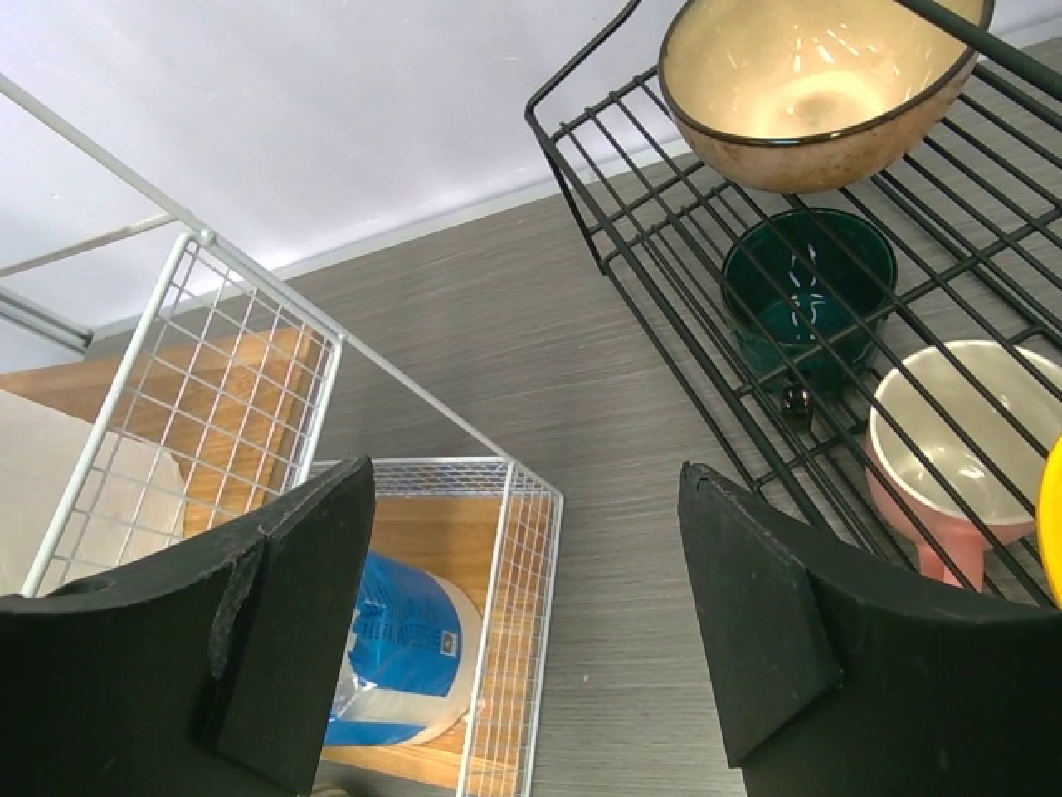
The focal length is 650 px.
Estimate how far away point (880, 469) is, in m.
0.282
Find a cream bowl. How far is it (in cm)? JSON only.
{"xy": [798, 98], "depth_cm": 32.6}
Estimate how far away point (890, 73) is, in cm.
29.2
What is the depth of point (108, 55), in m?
0.530
